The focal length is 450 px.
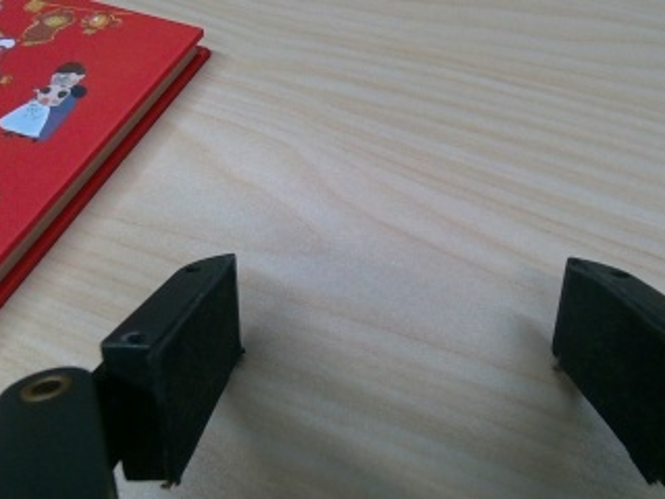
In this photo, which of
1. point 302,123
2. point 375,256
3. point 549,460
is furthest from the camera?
point 302,123

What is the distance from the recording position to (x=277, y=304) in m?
0.11

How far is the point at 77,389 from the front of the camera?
53 millimetres

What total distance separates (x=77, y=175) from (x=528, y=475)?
12.9 centimetres

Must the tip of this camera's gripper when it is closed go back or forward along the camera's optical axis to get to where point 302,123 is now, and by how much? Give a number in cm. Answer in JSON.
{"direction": "forward", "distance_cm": 2.8}

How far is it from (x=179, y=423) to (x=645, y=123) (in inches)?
6.00

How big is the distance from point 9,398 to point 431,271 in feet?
0.29

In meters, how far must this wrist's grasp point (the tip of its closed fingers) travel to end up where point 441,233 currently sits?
0.02

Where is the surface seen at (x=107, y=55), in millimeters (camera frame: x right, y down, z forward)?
(-70, -60, 142)

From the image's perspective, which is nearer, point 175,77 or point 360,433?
point 360,433

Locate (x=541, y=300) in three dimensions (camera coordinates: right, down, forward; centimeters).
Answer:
(5.1, 1.2, 10.8)

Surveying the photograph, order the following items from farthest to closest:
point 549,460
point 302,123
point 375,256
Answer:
point 302,123
point 375,256
point 549,460

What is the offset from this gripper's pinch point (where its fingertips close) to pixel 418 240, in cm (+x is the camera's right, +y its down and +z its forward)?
(0.9, -0.9, 0.6)

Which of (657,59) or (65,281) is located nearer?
(65,281)

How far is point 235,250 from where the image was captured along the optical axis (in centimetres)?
11.9

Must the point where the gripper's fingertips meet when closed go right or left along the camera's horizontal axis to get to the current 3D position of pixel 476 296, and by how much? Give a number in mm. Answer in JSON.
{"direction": "right", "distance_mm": 22}

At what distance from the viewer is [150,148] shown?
0.450 ft

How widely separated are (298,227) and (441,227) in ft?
0.12

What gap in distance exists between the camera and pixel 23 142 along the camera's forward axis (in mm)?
125

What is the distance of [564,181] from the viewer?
4.94 inches

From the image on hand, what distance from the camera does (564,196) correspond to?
0.403 feet

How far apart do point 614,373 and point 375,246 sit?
0.200 ft

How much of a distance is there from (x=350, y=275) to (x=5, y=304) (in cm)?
8.5

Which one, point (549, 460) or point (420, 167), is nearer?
point (549, 460)

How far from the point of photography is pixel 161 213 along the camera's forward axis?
0.12 meters

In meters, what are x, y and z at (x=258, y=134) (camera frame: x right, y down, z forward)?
(-0.022, -0.035, 0.139)

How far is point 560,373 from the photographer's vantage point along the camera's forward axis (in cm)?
9.9
